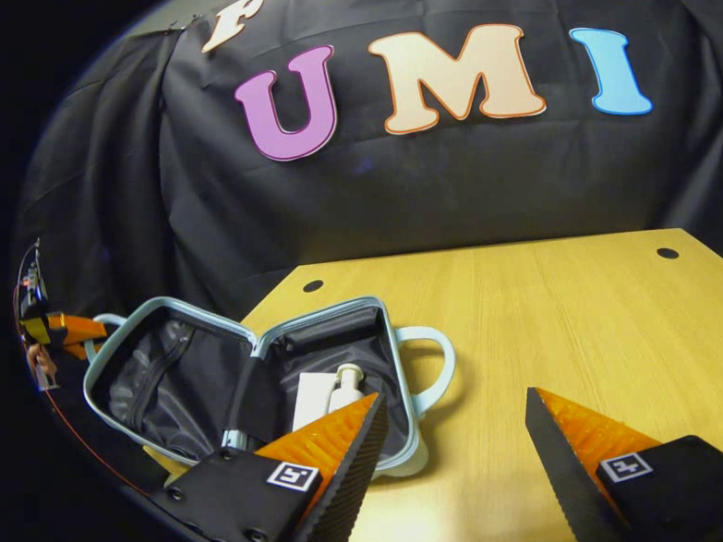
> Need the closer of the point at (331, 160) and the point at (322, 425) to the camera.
the point at (322, 425)
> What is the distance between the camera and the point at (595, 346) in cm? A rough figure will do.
31cm
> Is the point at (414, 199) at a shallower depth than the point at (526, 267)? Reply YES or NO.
NO
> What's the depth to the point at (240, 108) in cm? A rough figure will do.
65cm
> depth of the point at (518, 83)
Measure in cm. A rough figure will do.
46cm
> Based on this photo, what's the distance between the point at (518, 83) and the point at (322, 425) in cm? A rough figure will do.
73cm
